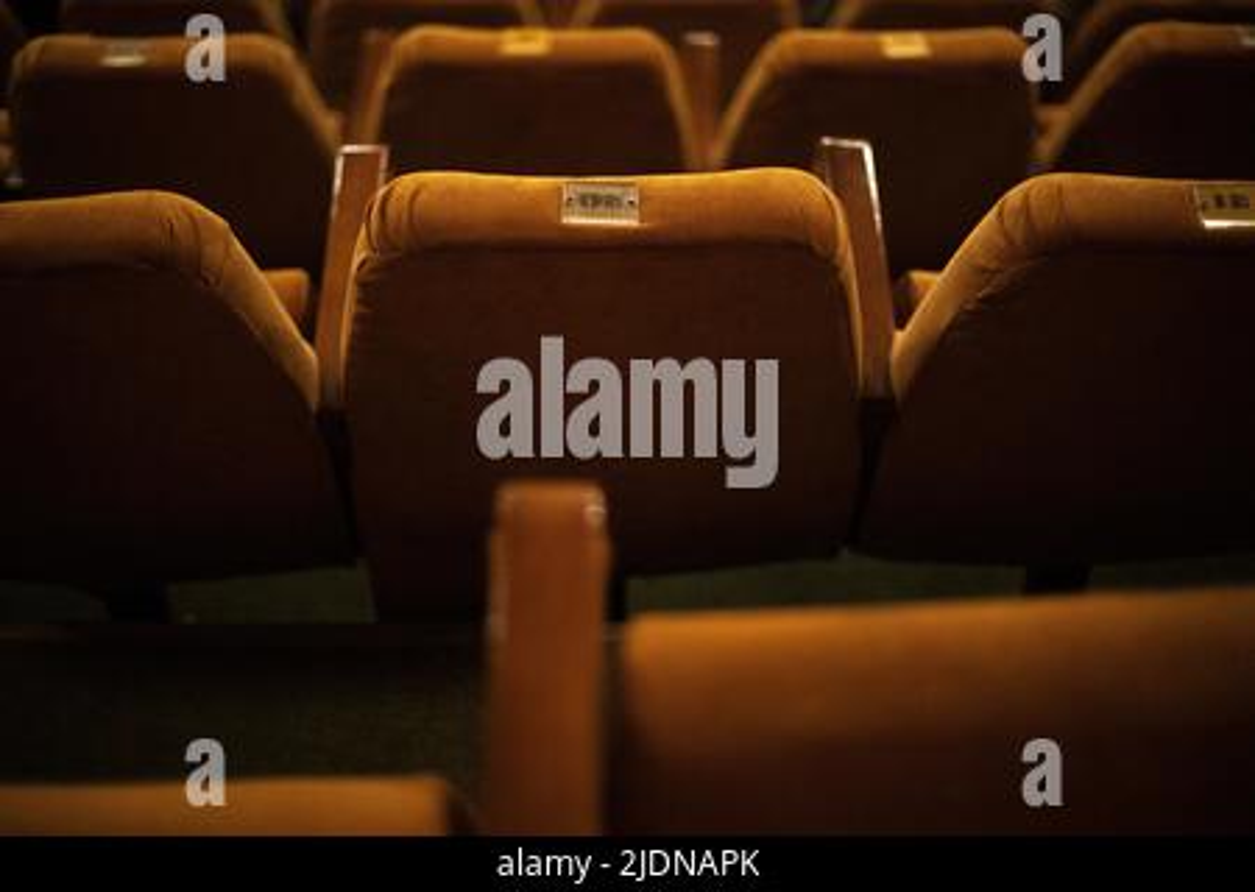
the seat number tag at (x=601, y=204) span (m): 0.07
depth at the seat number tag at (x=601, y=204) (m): 1.49
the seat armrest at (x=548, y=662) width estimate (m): 0.07
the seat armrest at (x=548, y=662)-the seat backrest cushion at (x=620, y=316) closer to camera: seat armrest
